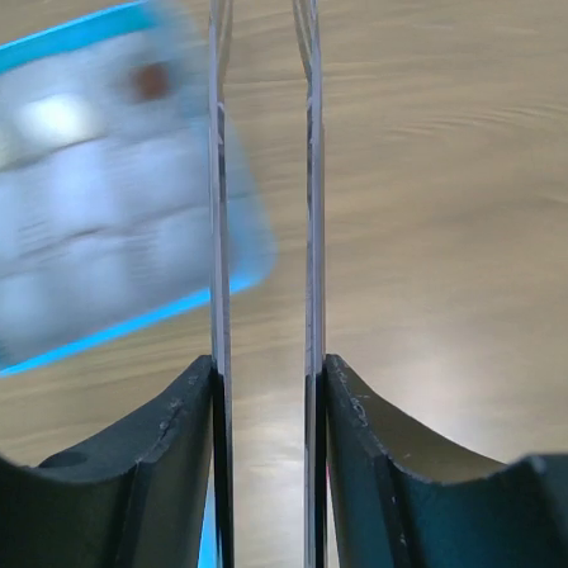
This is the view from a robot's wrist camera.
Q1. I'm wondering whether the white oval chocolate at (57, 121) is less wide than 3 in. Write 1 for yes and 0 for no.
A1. 1

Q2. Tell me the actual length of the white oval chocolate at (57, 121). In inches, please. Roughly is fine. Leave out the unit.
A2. 2

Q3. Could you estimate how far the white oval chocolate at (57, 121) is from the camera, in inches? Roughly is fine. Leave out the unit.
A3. 13

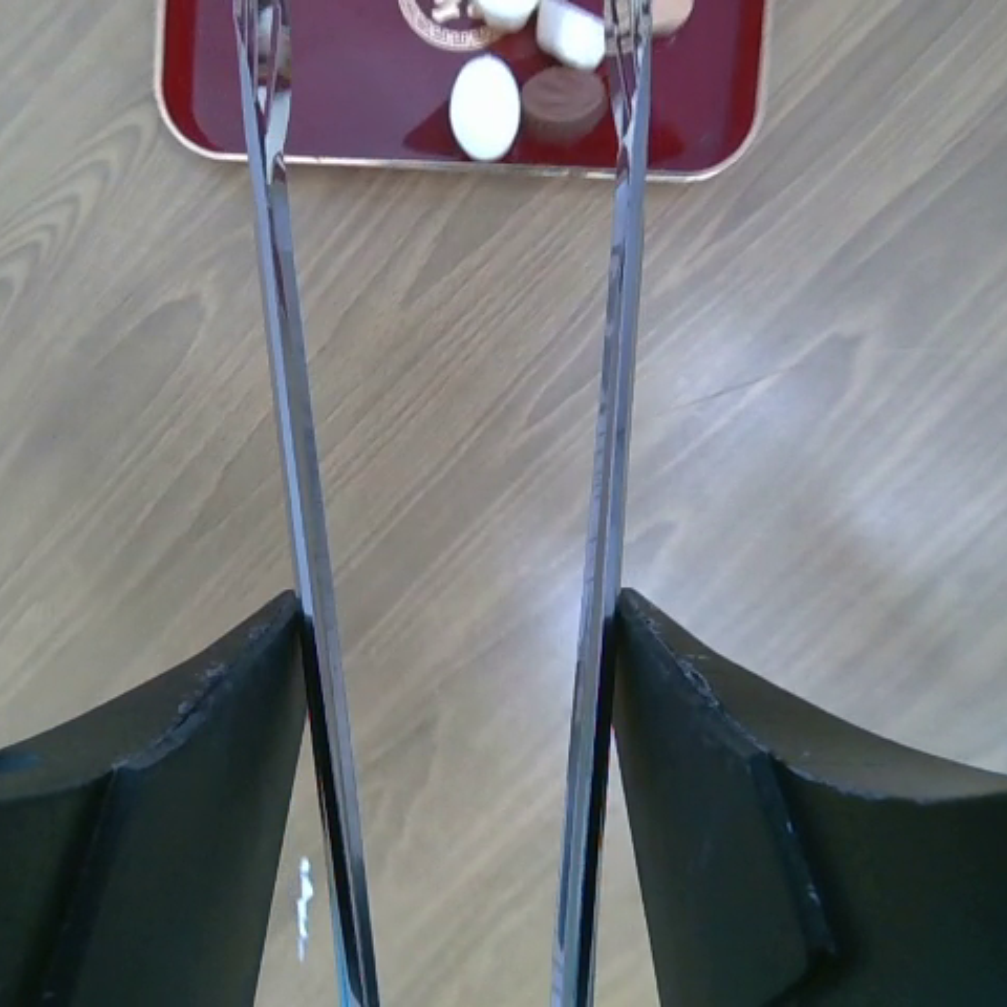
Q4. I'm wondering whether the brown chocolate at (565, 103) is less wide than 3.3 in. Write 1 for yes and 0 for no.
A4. 1

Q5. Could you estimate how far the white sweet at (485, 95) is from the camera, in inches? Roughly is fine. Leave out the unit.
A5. 13

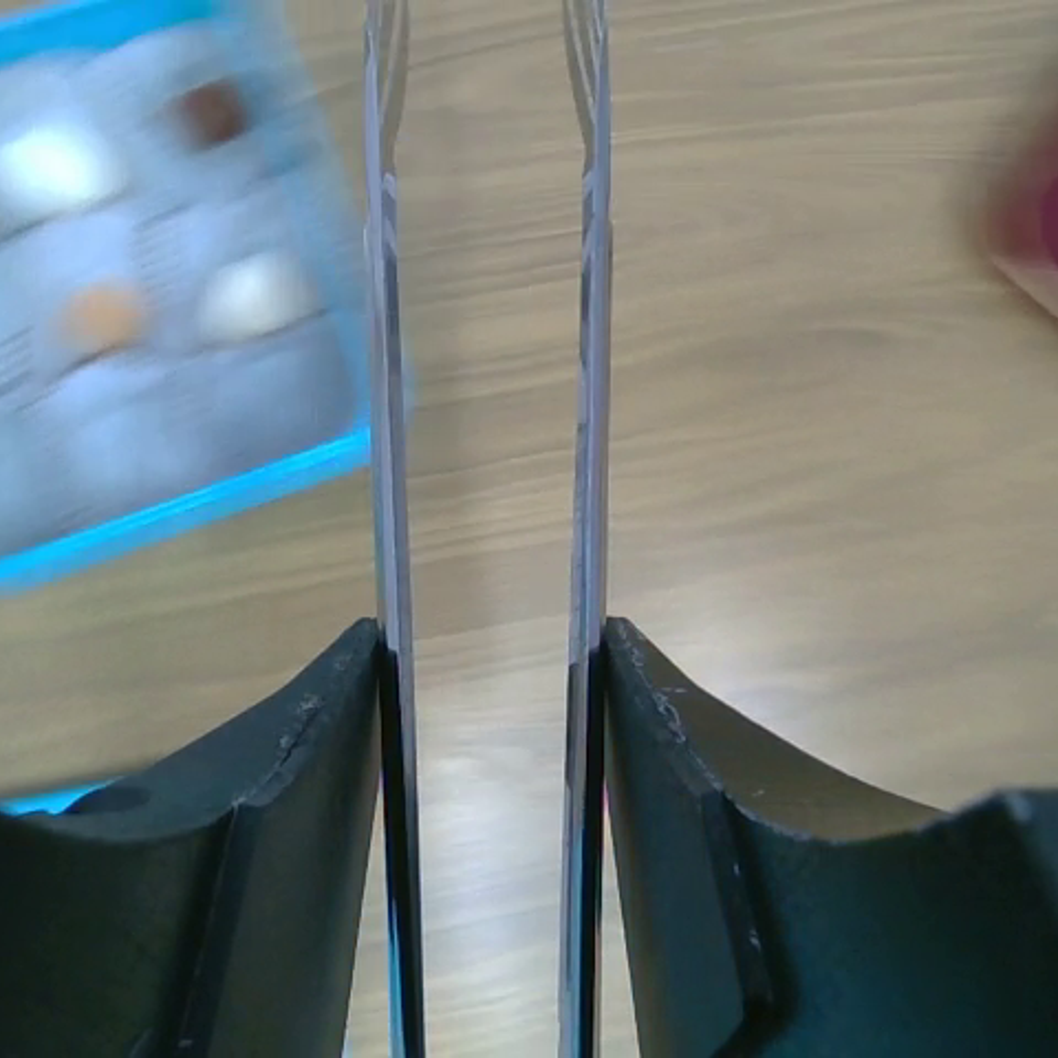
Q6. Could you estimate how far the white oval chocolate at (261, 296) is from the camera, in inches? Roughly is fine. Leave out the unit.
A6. 13

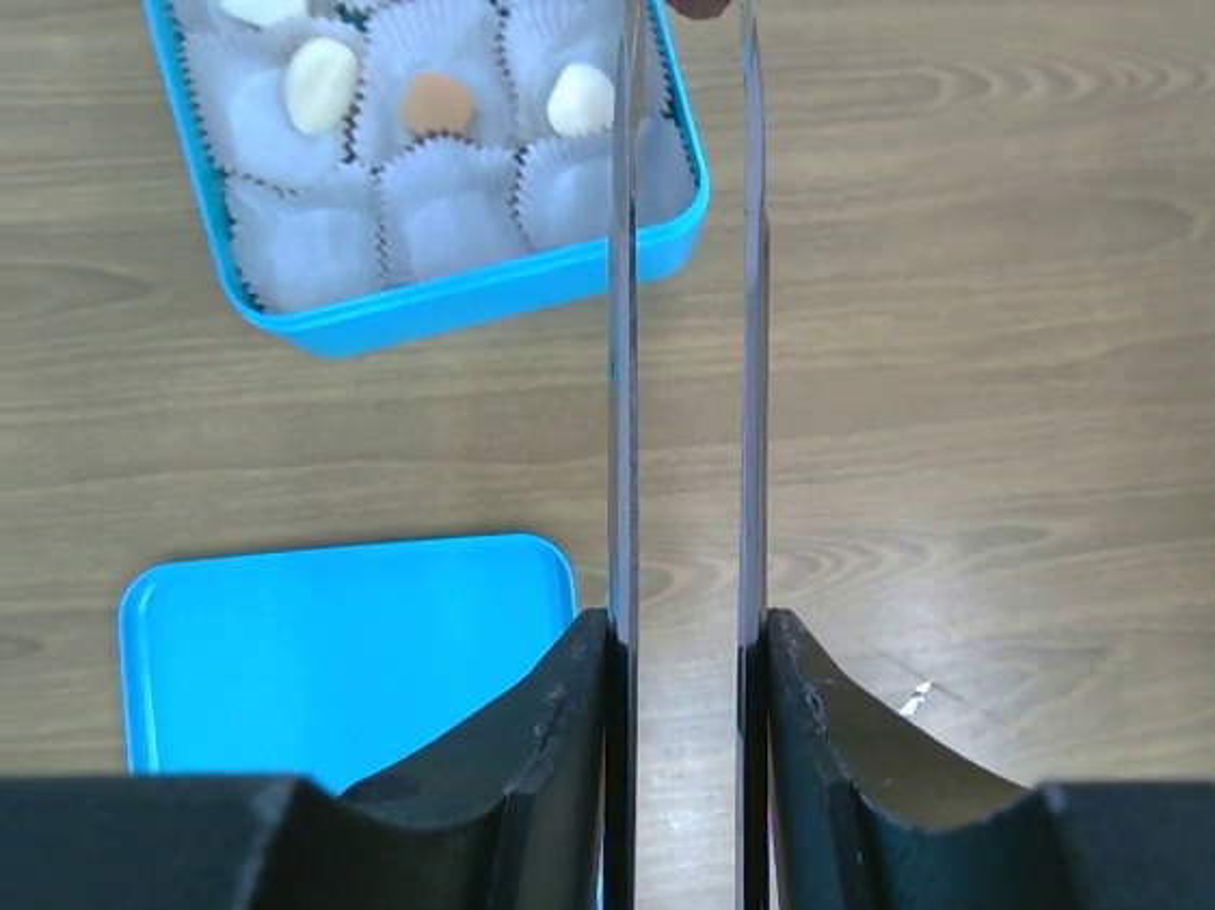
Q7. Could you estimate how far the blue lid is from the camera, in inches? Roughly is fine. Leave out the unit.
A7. 14

